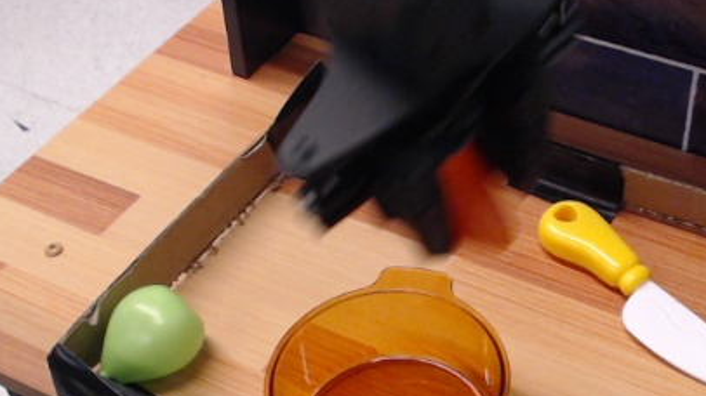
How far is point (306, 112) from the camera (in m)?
0.277
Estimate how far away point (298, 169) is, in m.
0.266
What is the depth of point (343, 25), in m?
0.278
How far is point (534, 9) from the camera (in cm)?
29.2
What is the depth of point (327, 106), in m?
0.277
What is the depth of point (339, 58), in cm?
28.7
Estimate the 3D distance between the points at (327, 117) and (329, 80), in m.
0.013
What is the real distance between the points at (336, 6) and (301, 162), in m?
0.042
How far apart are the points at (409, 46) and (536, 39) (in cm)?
6.4
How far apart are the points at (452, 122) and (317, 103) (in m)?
0.042
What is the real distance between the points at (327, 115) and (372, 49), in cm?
2.1
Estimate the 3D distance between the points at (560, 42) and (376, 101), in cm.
6.9
